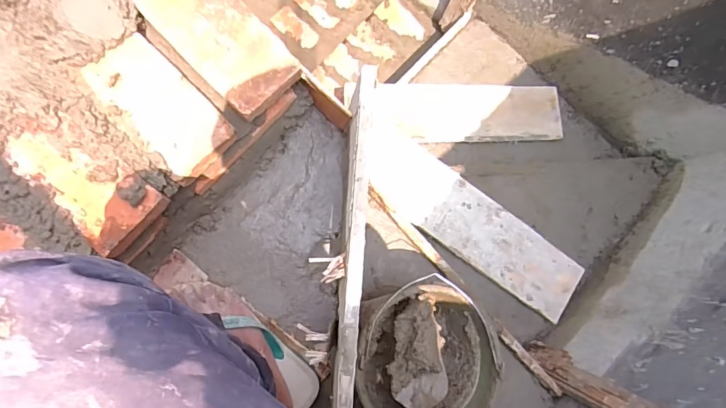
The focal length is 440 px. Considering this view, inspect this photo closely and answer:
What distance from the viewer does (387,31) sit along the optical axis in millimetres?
1506

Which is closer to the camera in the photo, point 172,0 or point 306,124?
point 172,0

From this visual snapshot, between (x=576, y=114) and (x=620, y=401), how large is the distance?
0.912 metres

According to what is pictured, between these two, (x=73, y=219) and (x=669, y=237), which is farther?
(x=669, y=237)

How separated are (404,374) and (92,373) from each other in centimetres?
50.6

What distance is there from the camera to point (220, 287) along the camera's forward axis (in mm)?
624

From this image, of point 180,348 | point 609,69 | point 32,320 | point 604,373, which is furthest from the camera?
point 609,69

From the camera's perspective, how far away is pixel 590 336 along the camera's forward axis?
979 mm

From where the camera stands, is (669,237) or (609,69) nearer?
(669,237)

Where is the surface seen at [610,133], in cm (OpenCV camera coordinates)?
(75.6, -21.5, 137.8)

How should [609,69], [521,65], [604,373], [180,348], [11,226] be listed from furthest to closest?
[521,65], [609,69], [604,373], [11,226], [180,348]

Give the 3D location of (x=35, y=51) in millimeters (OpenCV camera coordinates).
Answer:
(-371, -172, 493)

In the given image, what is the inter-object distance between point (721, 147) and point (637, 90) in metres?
0.248

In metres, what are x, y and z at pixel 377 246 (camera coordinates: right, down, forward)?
(0.028, 0.087, 0.886)

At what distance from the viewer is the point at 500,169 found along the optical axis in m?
1.224

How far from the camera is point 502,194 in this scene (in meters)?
1.212

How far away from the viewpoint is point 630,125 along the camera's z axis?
131.0 cm

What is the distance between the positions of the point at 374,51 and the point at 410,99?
34.4cm

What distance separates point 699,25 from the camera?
99.1cm

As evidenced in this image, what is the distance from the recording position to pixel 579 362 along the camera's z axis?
0.948 m

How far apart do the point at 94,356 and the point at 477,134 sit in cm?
121.4

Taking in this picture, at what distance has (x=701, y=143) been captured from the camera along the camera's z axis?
1.194 m

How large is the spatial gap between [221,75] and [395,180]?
636 millimetres
